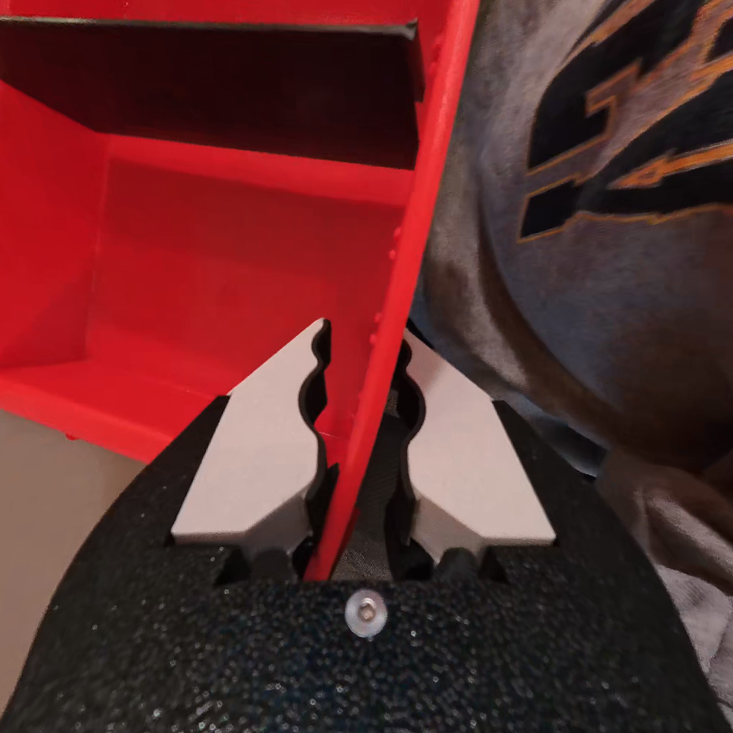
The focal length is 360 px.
Using depth, how far is the point at (629, 393) from the point at (248, 279)? Reply in plain English. Just about 24.1cm.
Would you say the point at (515, 274) sits under 10cm away from the camera? nope
Let me check the distance from the point at (515, 274) to the point at (367, 522). Reply in plain English. Approximately 19.0cm.
Which one is more distant from the lens: the point at (229, 529) or the point at (248, 279)? Reply in plain English. It's the point at (248, 279).
Is it more than 4cm from the camera to the point at (406, 47)? yep
Is the point at (161, 58) or the point at (629, 393) the nearer one? Reply in plain English. The point at (161, 58), it seems.
If you stretched a string from the point at (406, 47) straight to the point at (229, 529), how long would it be? Reply in plain English. That's roughly 11.5cm.
